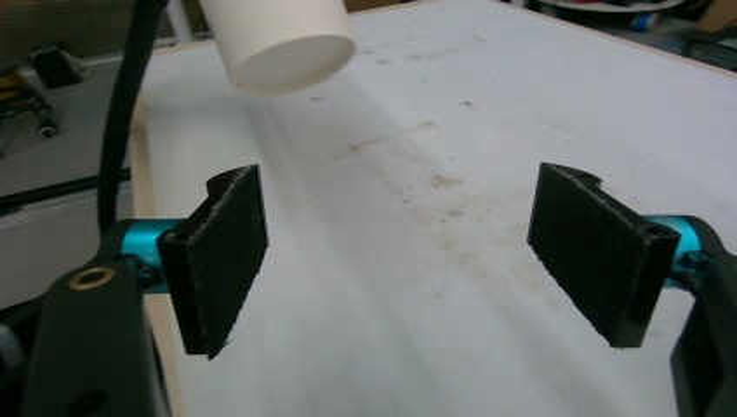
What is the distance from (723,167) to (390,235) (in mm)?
231

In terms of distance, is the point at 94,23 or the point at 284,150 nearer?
the point at 284,150

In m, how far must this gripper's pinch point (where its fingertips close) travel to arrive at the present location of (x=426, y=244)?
0.10

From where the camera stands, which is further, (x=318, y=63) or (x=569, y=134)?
(x=569, y=134)

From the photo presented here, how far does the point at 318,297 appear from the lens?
18.7 centimetres

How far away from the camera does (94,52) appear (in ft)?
8.23

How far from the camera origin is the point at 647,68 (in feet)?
1.23

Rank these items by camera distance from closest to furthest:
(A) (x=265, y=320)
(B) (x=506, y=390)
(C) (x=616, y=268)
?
(C) (x=616, y=268) < (B) (x=506, y=390) < (A) (x=265, y=320)

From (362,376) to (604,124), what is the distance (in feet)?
0.89

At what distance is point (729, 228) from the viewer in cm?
21.0

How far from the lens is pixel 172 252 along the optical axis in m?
0.07

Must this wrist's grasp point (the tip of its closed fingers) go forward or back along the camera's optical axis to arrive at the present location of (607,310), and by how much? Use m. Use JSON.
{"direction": "back", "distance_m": 0.034}

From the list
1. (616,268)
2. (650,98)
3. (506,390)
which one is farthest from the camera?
(650,98)

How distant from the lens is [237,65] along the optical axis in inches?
5.47

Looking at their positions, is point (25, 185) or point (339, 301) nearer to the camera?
point (339, 301)

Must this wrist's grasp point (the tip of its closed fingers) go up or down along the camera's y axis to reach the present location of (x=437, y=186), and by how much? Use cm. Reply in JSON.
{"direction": "up", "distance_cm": 2.0}

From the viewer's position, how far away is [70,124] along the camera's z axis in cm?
190.4

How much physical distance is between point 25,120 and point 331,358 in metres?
2.58

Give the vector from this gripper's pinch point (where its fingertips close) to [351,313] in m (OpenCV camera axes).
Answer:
(-0.017, 0.044, 0.068)

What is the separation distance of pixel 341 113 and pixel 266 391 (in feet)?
0.77

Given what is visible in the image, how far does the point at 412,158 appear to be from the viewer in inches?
10.71

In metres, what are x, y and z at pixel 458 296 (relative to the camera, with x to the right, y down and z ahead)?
(0.044, 0.043, 0.185)

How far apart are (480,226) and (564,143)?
0.12m

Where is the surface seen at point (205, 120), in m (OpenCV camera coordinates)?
(-0.142, -0.076, 0.329)

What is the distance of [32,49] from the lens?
2.29 meters

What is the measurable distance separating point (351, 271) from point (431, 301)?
4.4cm

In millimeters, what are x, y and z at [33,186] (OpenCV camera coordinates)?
(-1352, -85, 1516)
